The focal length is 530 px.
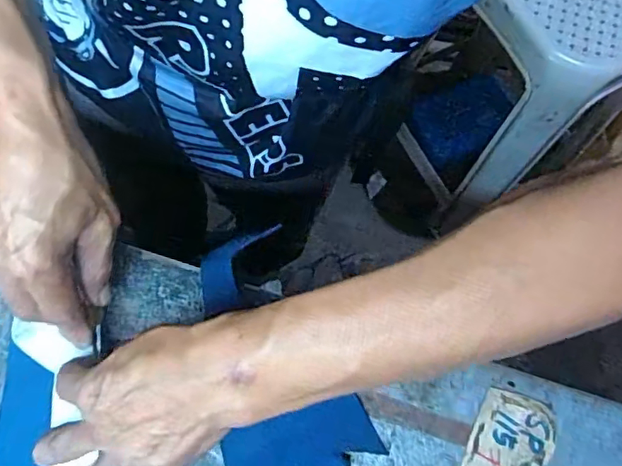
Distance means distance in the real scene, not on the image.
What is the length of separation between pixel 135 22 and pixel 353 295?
0.229m

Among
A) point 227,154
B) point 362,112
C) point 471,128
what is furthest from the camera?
point 362,112

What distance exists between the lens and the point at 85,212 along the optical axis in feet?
0.982

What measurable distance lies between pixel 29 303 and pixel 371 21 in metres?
0.247

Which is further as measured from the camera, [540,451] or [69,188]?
[540,451]

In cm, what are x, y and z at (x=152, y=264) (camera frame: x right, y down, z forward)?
(-11.6, 2.3, 38.8)

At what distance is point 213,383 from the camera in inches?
10.31

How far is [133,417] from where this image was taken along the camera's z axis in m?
0.287

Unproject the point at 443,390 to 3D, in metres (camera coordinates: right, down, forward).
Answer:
(0.094, 0.112, 0.382)

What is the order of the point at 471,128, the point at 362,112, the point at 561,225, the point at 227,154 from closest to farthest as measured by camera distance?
the point at 561,225, the point at 227,154, the point at 471,128, the point at 362,112

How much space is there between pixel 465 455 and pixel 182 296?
0.752 ft

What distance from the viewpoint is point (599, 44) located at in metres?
0.832

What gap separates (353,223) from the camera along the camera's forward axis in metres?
1.367

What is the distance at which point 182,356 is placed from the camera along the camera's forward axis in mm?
270

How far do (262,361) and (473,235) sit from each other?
112 millimetres

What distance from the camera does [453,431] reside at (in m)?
0.378

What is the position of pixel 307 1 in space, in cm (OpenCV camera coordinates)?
(-0.2, -11.5, 26.1)

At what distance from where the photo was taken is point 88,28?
466 mm

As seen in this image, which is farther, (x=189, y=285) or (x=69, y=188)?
(x=189, y=285)

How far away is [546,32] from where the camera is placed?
848mm

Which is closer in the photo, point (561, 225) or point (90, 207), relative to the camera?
point (561, 225)

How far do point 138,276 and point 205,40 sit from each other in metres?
0.171

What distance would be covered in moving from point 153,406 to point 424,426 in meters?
0.194
